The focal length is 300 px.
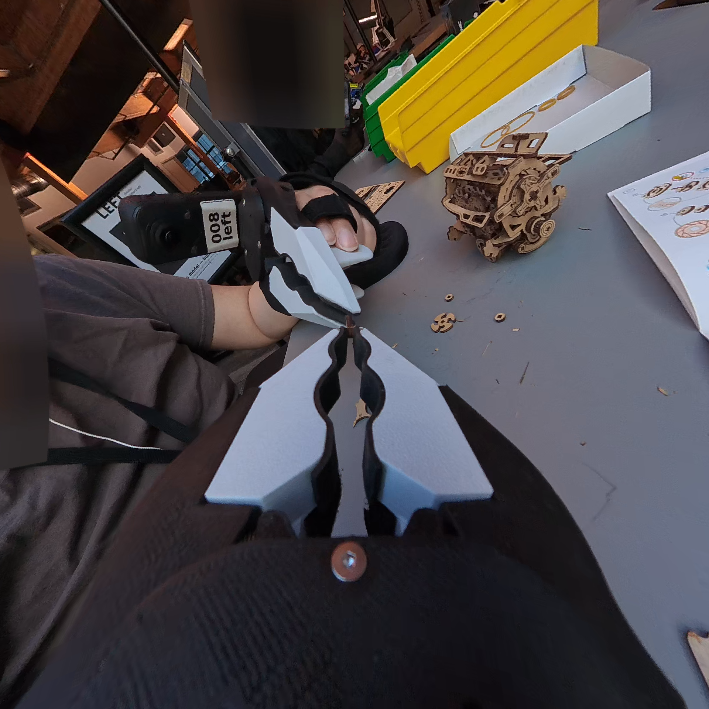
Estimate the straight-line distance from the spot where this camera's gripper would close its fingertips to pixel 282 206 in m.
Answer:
0.10

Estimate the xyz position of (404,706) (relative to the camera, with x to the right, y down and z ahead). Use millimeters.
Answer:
(6, 44, 37)

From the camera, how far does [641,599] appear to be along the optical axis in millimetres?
113

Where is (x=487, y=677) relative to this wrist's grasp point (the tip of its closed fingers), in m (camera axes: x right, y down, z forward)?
(0.019, 0.055, -0.114)

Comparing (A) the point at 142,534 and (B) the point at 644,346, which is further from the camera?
(B) the point at 644,346

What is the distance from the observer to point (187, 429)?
32.4 cm

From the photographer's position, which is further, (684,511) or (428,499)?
(684,511)

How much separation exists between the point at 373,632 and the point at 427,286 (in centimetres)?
30.2

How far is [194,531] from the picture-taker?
0.191 ft

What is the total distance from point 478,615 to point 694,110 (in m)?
0.40

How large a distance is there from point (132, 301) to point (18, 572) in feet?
0.90

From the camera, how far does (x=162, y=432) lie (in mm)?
324

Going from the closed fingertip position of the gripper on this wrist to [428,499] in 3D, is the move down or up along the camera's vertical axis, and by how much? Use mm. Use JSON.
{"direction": "down", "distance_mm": 44}

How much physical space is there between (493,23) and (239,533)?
812mm

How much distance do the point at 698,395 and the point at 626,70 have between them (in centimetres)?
35.1

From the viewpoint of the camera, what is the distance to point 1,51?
11.500ft

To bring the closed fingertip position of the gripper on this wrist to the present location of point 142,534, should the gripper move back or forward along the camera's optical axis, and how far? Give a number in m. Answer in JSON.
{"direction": "back", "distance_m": 0.095}

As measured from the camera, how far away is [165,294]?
40.3 centimetres

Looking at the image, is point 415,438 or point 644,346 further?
point 644,346

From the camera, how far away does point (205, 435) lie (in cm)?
7.8

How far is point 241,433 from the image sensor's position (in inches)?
3.11

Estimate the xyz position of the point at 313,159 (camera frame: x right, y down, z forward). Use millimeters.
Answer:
(-135, -640, 975)

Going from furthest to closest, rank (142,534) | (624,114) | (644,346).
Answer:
(624,114) > (644,346) > (142,534)

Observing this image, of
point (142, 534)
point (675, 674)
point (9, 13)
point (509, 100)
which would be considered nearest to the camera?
point (142, 534)

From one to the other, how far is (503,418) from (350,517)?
0.400 feet

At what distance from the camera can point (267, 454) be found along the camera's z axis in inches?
2.88

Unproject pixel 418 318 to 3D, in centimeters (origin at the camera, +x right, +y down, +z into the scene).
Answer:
(6.3, -3.5, 29.1)
